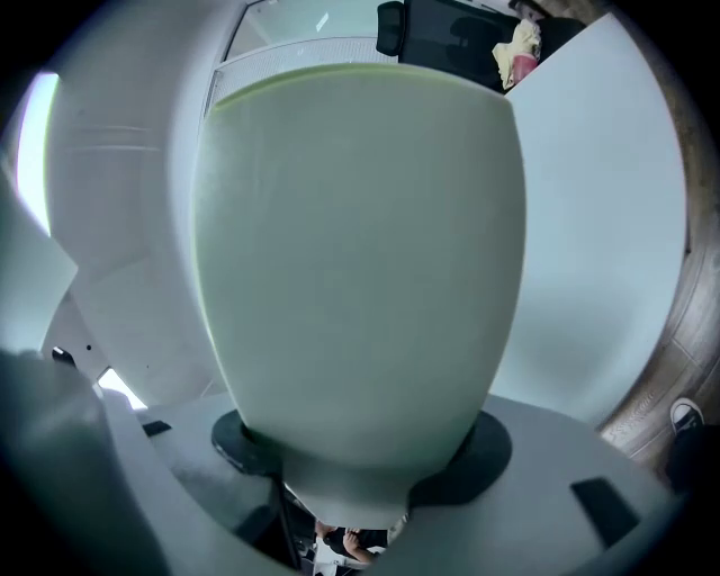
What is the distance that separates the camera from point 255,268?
4.2cm

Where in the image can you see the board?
(360, 248)

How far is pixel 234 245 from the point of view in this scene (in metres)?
0.040
